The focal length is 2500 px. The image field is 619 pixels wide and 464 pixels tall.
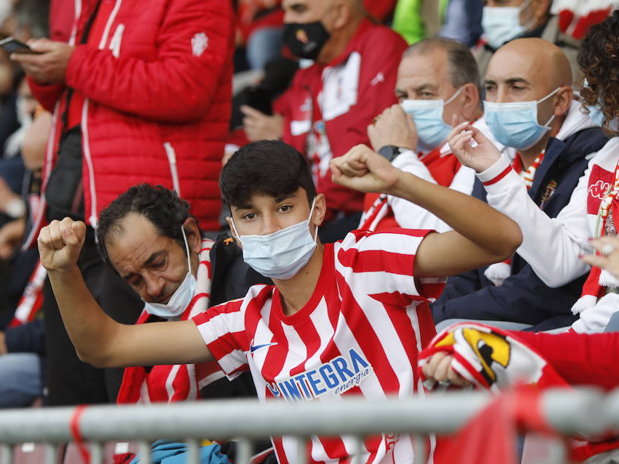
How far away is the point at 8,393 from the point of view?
11.7 m

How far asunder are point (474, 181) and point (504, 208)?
1963mm

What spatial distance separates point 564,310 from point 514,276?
38cm

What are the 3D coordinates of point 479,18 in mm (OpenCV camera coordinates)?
(949, -1190, 13920)

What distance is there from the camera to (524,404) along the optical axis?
12.1ft

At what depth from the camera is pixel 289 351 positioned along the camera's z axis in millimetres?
6856

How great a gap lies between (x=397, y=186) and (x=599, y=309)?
1254mm

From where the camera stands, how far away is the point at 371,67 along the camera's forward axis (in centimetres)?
1195

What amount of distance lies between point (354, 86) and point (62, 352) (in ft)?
8.45

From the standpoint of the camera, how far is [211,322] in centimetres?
719

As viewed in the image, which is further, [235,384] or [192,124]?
[192,124]

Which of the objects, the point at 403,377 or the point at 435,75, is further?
the point at 435,75

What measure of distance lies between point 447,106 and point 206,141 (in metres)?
1.07

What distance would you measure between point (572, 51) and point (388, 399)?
6.71m

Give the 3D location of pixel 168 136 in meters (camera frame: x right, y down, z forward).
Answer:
(-0.56, -0.38, 10.03)

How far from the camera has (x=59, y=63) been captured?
970 centimetres

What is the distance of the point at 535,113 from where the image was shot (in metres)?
9.08

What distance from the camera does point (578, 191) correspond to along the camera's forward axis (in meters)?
8.45

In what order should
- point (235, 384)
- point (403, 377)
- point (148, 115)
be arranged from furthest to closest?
point (148, 115) > point (235, 384) > point (403, 377)

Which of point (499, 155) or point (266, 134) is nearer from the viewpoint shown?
point (499, 155)

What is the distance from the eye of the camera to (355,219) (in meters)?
11.2

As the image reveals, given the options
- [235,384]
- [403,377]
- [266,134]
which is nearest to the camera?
[403,377]

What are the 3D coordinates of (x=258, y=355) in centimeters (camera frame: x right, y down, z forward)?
(-14, 35, 697)
